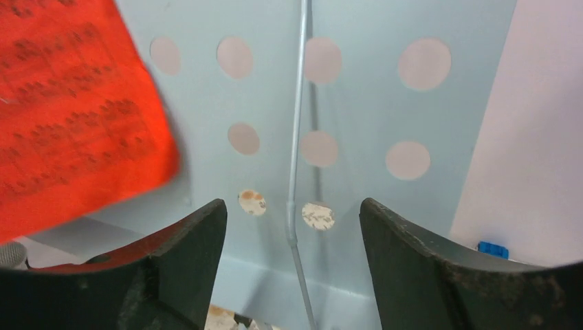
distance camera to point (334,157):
15.0 cm
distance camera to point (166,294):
8.1 cm
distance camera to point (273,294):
19.8 cm
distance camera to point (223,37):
14.1 cm
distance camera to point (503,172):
55.4 cm
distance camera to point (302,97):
14.1 cm
